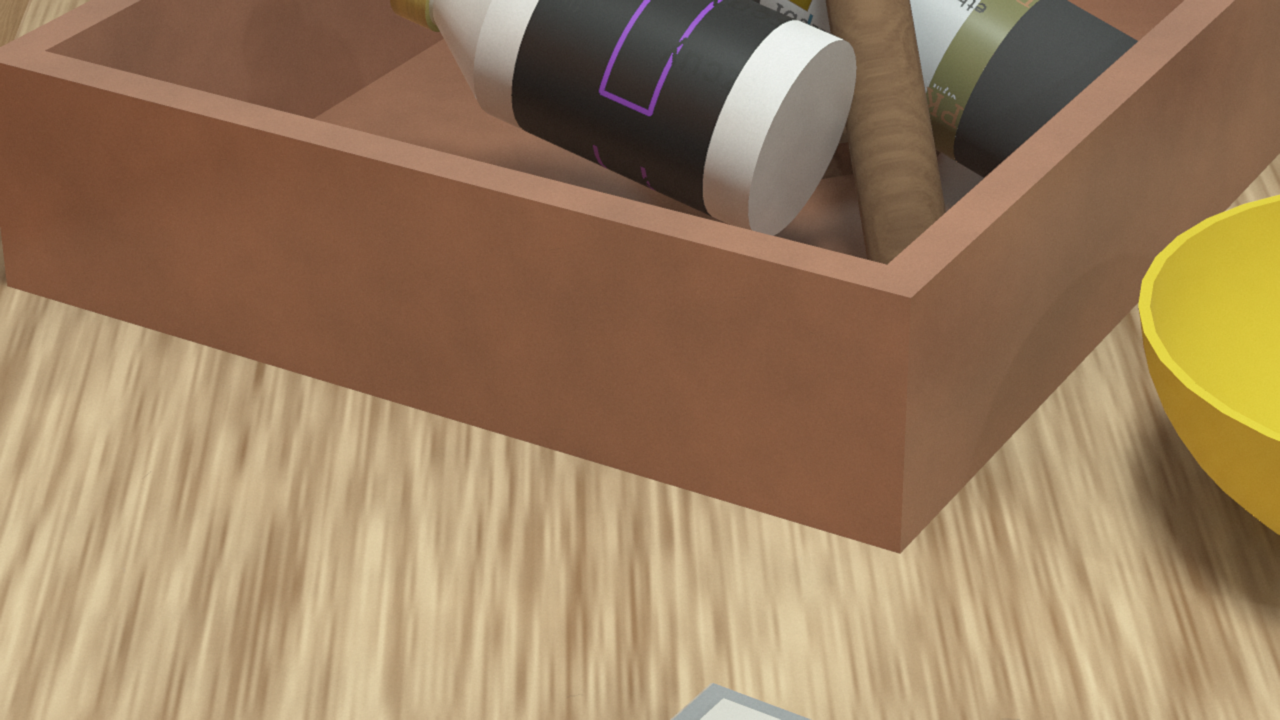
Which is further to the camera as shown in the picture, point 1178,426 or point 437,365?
point 437,365

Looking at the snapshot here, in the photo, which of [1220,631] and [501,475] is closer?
[1220,631]

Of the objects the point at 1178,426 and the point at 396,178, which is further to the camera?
the point at 396,178

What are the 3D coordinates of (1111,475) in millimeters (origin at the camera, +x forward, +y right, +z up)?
(833, 127, -31)

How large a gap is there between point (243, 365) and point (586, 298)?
0.409 feet

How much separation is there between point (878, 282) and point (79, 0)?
18.16 inches

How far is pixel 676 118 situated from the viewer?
2.847 feet

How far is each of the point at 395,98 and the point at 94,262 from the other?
0.168m

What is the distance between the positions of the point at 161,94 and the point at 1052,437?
0.879ft

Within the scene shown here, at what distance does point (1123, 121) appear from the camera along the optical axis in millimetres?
869

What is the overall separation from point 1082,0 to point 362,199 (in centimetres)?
37.3

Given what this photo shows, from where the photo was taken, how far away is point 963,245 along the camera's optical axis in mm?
788

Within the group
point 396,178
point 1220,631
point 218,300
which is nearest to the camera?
point 1220,631

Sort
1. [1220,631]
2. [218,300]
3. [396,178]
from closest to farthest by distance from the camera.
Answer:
[1220,631] → [396,178] → [218,300]

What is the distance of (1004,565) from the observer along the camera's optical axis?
0.794 metres

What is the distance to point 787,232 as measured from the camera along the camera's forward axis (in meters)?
0.955

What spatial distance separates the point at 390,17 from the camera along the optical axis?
3.467ft

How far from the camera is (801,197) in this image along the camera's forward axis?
90.5 centimetres

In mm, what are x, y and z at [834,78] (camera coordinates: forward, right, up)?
(887, 56, 81)

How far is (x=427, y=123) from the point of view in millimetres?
1027

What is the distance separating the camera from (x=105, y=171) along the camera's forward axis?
2.919 feet

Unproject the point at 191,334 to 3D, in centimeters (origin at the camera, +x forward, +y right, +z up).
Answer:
(90.0, -13.1, 0.7)

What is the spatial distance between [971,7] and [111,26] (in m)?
0.259
